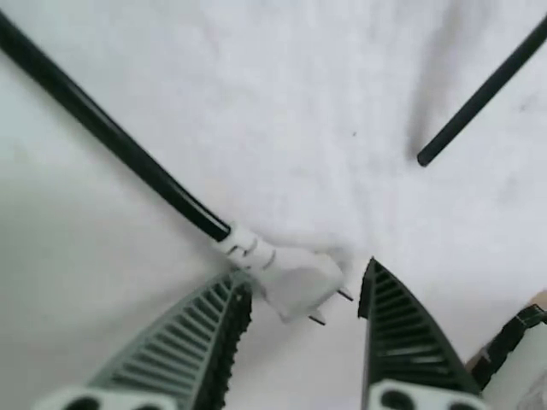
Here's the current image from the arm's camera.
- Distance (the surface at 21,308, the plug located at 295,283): 8.5cm.
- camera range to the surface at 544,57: 12.4cm.
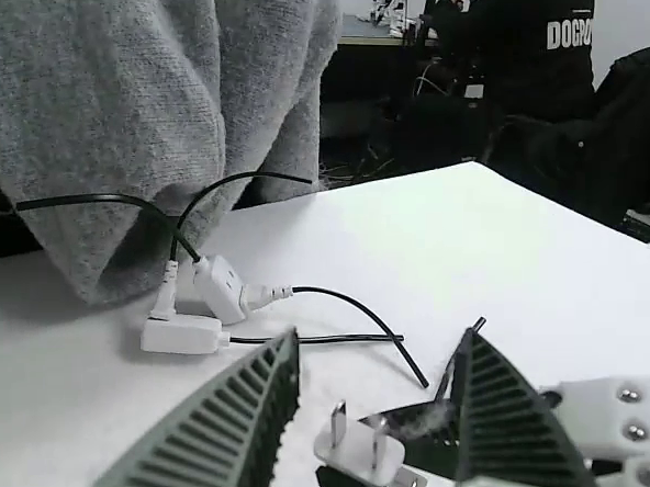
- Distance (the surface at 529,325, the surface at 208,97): 27.4cm.
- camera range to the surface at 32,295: 32.3cm.
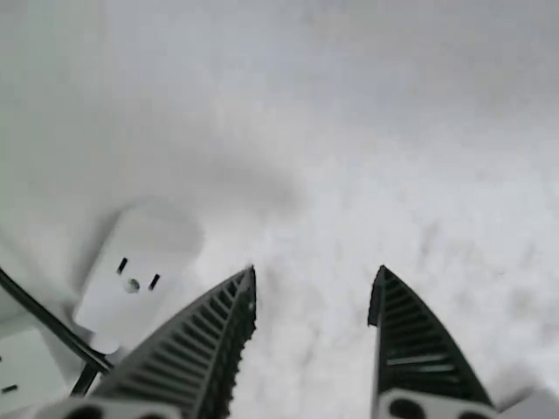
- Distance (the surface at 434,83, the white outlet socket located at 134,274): 11.8cm.
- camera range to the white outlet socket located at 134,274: 13.5cm.
